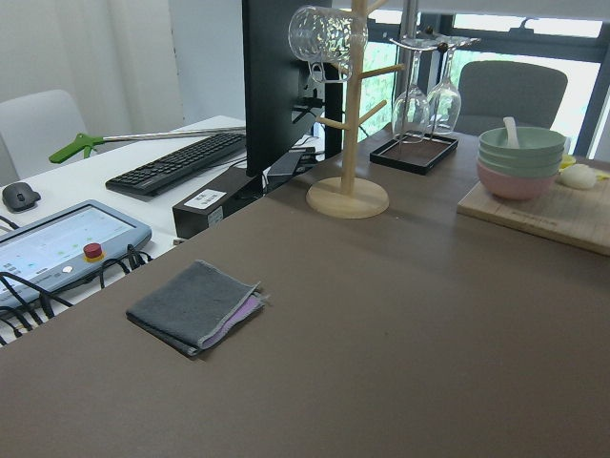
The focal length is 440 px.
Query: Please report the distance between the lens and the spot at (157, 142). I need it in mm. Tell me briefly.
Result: Somewhere near 1398 millimetres.
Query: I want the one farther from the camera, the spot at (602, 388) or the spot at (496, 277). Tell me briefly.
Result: the spot at (496, 277)
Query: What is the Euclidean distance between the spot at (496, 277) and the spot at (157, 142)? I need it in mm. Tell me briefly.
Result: The distance is about 1121 millimetres.
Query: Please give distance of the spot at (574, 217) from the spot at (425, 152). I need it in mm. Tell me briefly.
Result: Somewhere around 365 millimetres.
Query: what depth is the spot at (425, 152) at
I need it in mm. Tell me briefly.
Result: About 1025 millimetres from the camera.
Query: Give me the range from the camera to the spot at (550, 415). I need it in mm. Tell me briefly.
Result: It's roughly 426 millimetres from the lens.
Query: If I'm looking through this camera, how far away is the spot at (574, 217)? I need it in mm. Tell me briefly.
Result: It's about 749 millimetres away.
